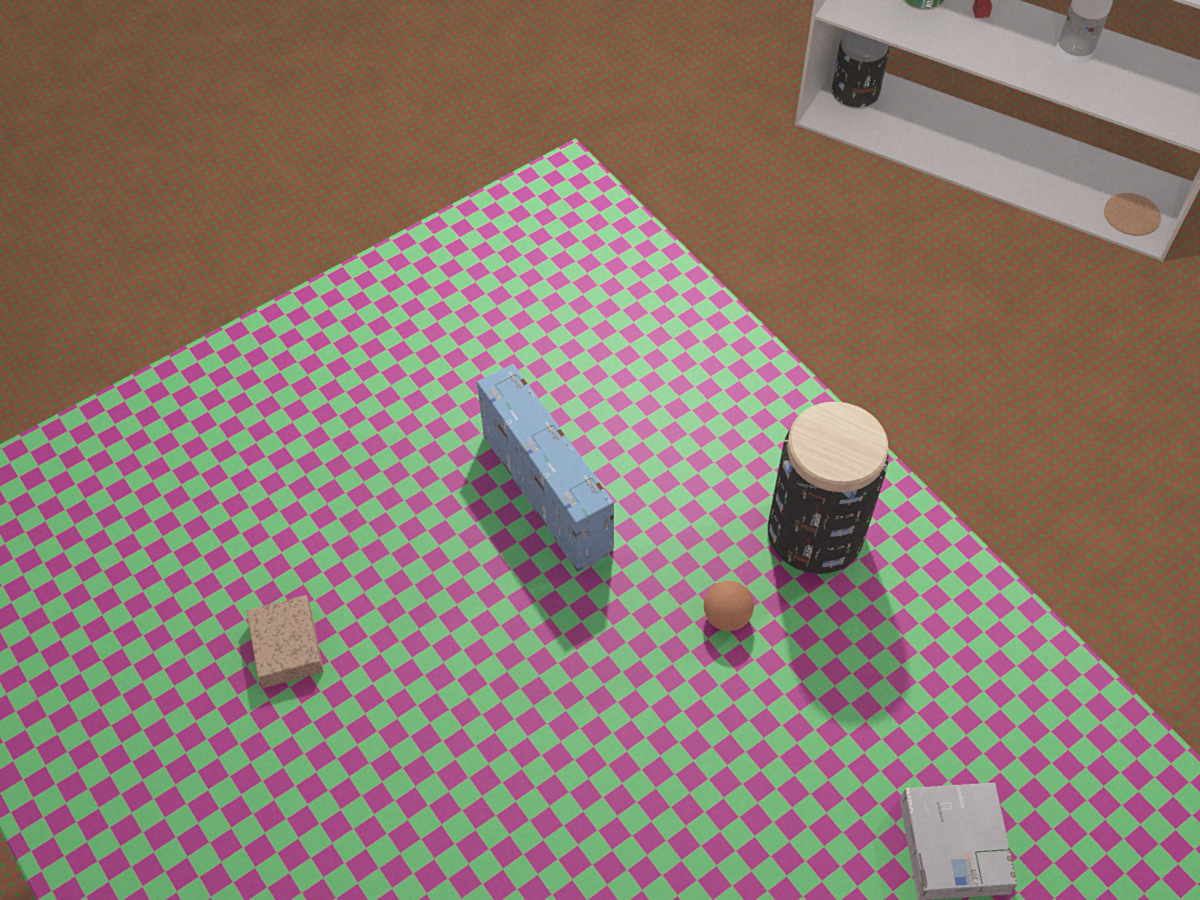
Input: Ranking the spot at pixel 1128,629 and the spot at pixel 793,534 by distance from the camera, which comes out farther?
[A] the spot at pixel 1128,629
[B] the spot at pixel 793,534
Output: A
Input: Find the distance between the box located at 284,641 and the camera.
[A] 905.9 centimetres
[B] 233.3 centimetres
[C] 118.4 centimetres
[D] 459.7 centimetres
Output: C
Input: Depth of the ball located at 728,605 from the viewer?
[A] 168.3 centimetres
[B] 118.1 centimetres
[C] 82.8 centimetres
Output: B
